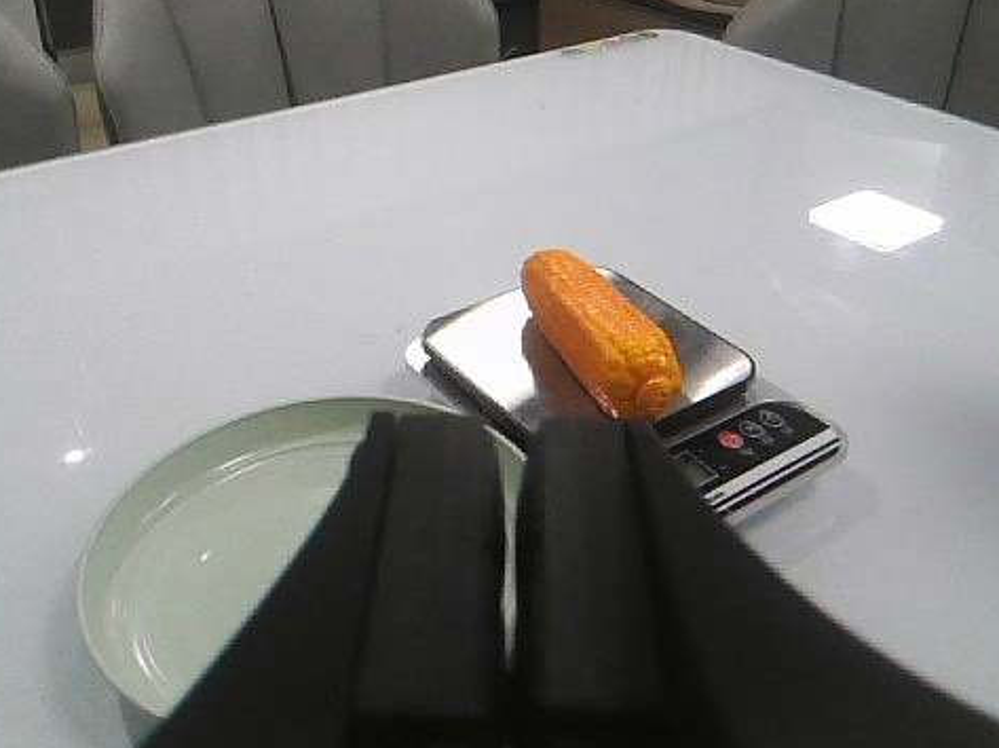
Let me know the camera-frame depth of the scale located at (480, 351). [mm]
545

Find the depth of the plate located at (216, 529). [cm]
46.6

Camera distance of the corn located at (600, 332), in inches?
19.5

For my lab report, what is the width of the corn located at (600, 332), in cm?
4.7

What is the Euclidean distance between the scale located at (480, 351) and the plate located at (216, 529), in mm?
157

